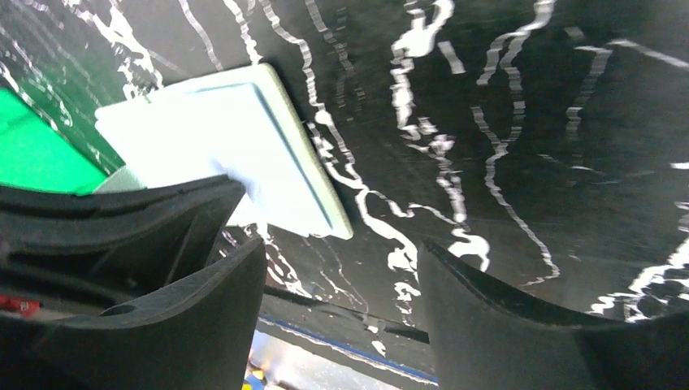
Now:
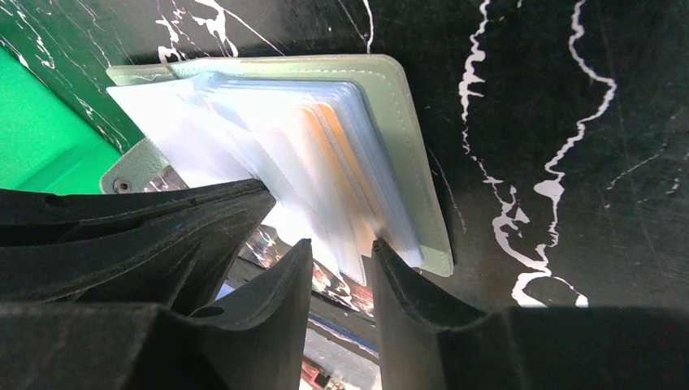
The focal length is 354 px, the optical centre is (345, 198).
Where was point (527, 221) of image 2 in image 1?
[331, 147]
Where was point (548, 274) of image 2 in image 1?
[367, 189]
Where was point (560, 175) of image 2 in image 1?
[320, 105]
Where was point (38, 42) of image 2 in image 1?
[61, 106]
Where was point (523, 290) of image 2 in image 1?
[368, 212]
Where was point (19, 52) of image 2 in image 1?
[51, 118]
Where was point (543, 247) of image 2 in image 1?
[350, 166]
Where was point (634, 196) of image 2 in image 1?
[353, 107]
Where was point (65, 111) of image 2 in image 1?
[82, 159]
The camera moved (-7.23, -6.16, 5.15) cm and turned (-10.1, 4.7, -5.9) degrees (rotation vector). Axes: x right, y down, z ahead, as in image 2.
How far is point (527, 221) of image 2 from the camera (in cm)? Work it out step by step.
Same point in image 1: (331, 147)
Lens distortion: small
With the camera's turn undone = (331, 147) rotated by (10.1, -4.7, 5.9) degrees = (309, 78)
Parallax in x = 309 - 527 = -218 px
Pixels from centre = 309 - 345 = -36 px
Depth = (focal length * move right - pixels from centre * move ahead) / parallax = (354 * (-7.23) - (-36) * 5.15) / (-218) = (-2559.42 - (-185.4)) / (-218) = -2374.02 / (-218) = 10.9 cm
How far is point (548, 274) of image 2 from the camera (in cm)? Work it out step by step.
Same point in image 1: (367, 189)
Lens distortion: small
With the camera's turn undone = (367, 189) rotated by (10.1, -4.7, 5.9) degrees = (342, 127)
Parallax in x = 342 - 548 = -206 px
Pixels from centre = 342 - 345 = -3 px
Depth = (focal length * move right - pixels from centre * move ahead) / parallax = (354 * (-7.23) - (-3) * 5.15) / (-206) = (-2559.42 - (-15.45)) / (-206) = -2543.97 / (-206) = 12.3 cm
